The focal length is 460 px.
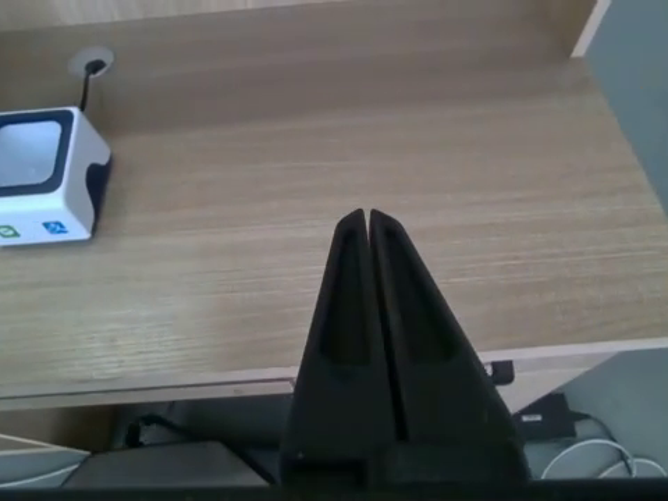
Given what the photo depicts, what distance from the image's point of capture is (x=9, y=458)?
3.221 ft

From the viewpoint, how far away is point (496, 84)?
492mm

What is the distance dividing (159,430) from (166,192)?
74.5 centimetres

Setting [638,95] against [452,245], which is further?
[638,95]

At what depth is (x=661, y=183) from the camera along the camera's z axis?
4.254 feet

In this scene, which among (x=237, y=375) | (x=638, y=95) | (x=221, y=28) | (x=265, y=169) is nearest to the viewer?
(x=237, y=375)

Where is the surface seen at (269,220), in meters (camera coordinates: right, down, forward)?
(-0.060, -0.027, 0.417)

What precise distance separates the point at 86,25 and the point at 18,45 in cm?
8.4

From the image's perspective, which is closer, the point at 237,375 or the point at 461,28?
the point at 237,375

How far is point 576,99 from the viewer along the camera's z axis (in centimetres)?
48.2

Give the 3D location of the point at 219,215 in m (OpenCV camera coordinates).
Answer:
(-0.107, -0.033, 0.421)

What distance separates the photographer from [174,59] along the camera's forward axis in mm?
525

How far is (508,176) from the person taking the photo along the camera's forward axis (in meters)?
0.436

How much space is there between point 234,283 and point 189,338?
0.190 ft

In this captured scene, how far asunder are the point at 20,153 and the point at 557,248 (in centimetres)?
47.6

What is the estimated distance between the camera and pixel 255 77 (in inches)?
19.97

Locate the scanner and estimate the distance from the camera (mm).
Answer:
[31,174], 382 mm

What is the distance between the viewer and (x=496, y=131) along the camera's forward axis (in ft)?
1.514
